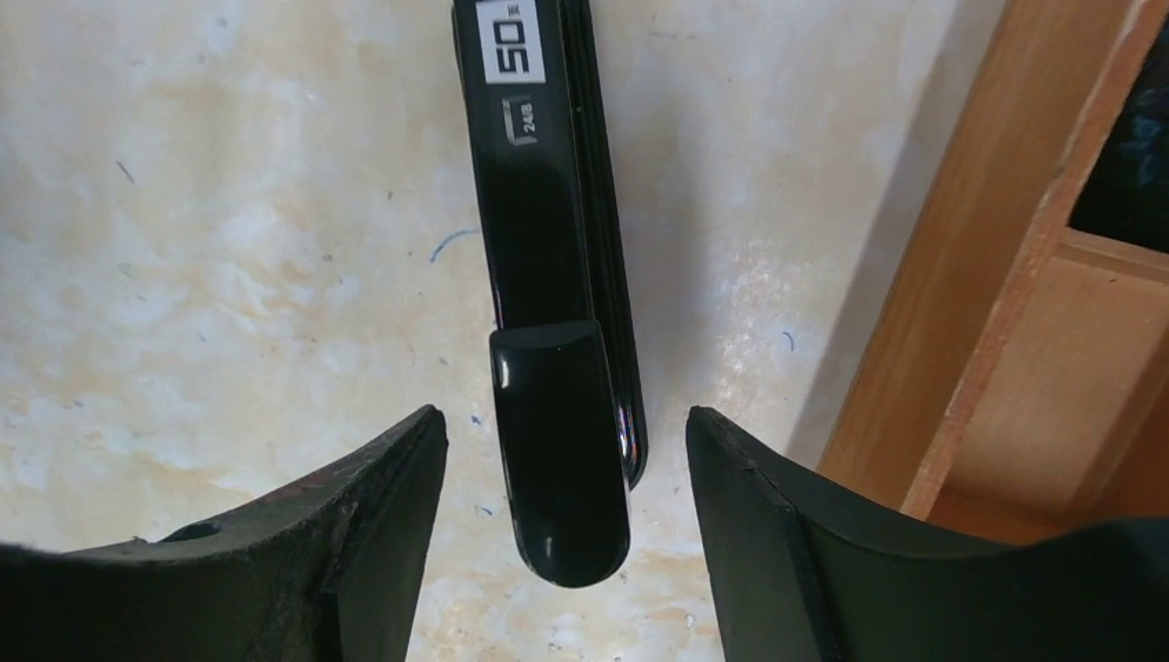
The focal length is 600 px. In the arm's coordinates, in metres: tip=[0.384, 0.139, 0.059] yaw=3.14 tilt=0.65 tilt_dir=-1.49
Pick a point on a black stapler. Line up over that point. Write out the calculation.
Black stapler: at (552, 346)
Spot straight below the gripper: (569, 417)
Error right in the image ≈ -0.002 m
Error up in the image ≈ 0.023 m
Image right, in the arm's axes = (cos(yaw), sin(yaw)) = (cos(3.14), sin(3.14)) = (-1.000, 0.002)
Image up, in the arm's axes = (-sin(yaw), cos(yaw)) = (-0.002, -1.000)
Move = error right × image right + error up × image up = -0.002 × (-1.000, 0.002) + 0.023 × (-0.002, -1.000) = (0.002, -0.023) m
New position = tip + move = (0.384, 0.139) + (0.002, -0.023) = (0.386, 0.116) m
Distance to move = √(0.002² + (-0.023)²) = 0.023 m
Already lined up (within 0.02 m)? 0.023 ≥ 0.02, so no
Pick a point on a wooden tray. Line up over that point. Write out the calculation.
Wooden tray: at (967, 275)
Spot straight below the gripper: (569, 417)
Error right in the image ≈ 0.095 m
Error up in the image ≈ 0.036 m
Image right, in the arm's axes = (cos(yaw), sin(yaw)) = (cos(3.14), sin(3.14)) = (-1.000, 0.002)
Image up, in the arm's axes = (-sin(yaw), cos(yaw)) = (-0.002, -1.000)
Move = error right × image right + error up × image up = 0.095 × (-1.000, 0.002) + 0.036 × (-0.002, -1.000) = (-0.095, -0.036) m
New position = tip + move = (0.384, 0.139) + (-0.095, -0.036) = (0.289, 0.103) m
Distance to move = √((-0.095)² + (-0.036)²) = 0.102 m
Already lined up (within 0.02 m)? 0.102 ≥ 0.02, so no
